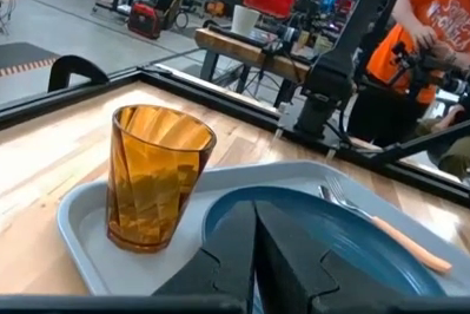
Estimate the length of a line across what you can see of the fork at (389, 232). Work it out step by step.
Physical size ~ 20.1 cm
Edges: (325, 185), (444, 273)
Size in pixels = sqrt((444 - 325)**2 + (273 - 185)**2) = 148 px
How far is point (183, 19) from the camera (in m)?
5.817
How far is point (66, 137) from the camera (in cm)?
49.9
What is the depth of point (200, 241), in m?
0.390
